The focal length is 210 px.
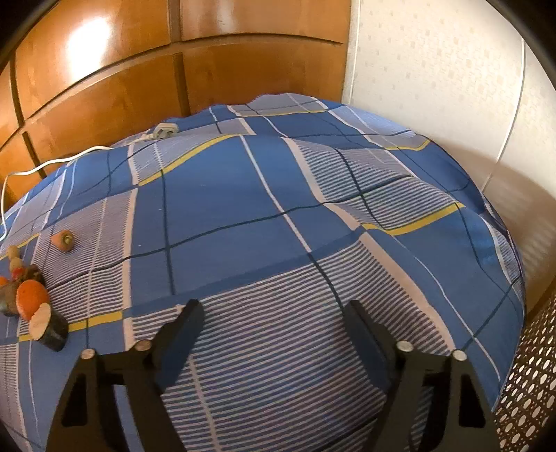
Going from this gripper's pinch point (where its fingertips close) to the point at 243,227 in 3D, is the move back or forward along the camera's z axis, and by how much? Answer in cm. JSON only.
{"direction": "forward", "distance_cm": 3.0}

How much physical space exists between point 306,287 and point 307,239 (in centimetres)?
3.8

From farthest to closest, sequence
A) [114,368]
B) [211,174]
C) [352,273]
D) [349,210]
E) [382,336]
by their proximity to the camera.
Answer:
[211,174]
[349,210]
[352,273]
[382,336]
[114,368]

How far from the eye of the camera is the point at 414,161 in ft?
0.813

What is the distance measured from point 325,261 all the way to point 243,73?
0.412 m

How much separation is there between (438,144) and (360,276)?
0.354 meters

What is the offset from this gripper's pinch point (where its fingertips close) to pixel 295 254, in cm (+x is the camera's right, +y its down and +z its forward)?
(1.4, -2.9, 1.4)

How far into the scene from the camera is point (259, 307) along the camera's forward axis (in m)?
0.119

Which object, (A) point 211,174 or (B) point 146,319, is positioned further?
(A) point 211,174

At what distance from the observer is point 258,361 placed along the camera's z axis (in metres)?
0.098

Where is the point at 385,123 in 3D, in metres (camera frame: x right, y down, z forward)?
(0.210, -0.223, 0.315)

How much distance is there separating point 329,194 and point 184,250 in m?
0.132

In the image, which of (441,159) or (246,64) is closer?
(441,159)

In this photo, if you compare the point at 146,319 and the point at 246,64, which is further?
the point at 246,64

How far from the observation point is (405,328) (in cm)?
9.0

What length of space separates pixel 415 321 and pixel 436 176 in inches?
9.89

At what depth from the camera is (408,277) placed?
106 mm

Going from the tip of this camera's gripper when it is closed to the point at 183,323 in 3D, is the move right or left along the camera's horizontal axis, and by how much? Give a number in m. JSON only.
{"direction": "left", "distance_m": 0.041}

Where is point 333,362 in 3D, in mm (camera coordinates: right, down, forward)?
(32, 63, 97)

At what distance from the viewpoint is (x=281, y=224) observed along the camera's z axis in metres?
0.161

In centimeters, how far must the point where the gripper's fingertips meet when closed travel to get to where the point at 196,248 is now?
6.6

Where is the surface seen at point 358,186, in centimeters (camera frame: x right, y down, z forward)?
(7.7, -5.0, 17.6)

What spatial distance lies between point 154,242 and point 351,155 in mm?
188

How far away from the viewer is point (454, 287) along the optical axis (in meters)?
0.115

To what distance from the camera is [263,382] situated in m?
0.091

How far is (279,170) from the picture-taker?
189 mm

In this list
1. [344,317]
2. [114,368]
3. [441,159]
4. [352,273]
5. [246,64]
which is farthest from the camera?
[246,64]
